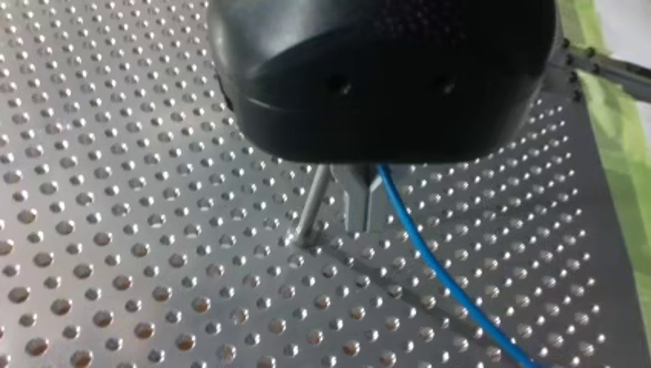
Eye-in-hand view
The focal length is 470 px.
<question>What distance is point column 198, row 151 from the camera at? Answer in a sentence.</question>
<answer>Seen from the camera, point column 198, row 151 lies at a depth of 30.0 cm.</answer>
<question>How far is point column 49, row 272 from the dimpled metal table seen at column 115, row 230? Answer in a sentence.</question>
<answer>Taking depth into account, point column 49, row 272 and the dimpled metal table seen at column 115, row 230 are 3.6 cm apart.</answer>
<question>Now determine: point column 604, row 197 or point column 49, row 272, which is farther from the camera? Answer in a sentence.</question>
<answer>Of the two, point column 604, row 197 and point column 49, row 272, the farther is point column 604, row 197.</answer>
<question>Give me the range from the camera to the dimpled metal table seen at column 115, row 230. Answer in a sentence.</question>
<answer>The distance from the camera to the dimpled metal table seen at column 115, row 230 comes out to 25.1 cm.</answer>
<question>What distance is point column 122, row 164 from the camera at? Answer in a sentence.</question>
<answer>In this image, the depth of point column 122, row 164 is roughly 27.8 cm.</answer>
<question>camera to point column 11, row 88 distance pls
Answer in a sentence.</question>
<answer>From the lens, point column 11, row 88 is about 29.4 cm away.</answer>
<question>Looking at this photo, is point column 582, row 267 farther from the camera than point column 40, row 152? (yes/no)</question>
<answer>Yes</answer>
